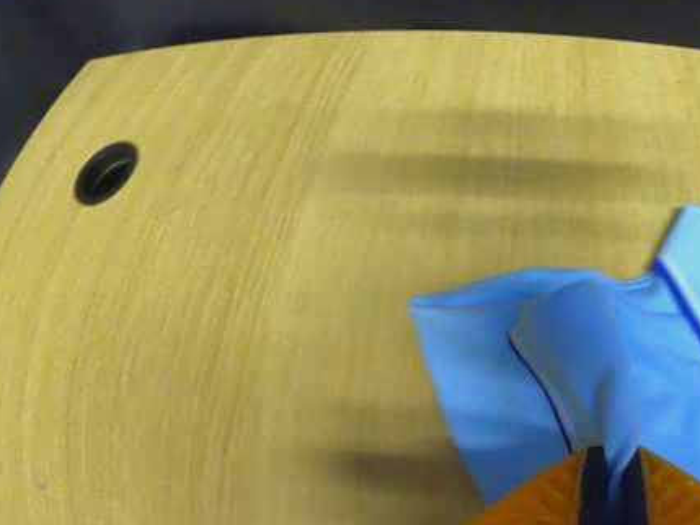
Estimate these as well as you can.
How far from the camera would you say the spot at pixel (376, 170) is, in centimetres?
28.3

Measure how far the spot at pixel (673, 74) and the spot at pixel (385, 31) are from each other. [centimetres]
20.7

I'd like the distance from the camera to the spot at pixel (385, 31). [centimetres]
34.9

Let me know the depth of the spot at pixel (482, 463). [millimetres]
186

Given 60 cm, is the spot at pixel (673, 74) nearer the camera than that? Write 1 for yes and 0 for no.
1

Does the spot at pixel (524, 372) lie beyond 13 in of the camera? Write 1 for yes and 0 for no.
0

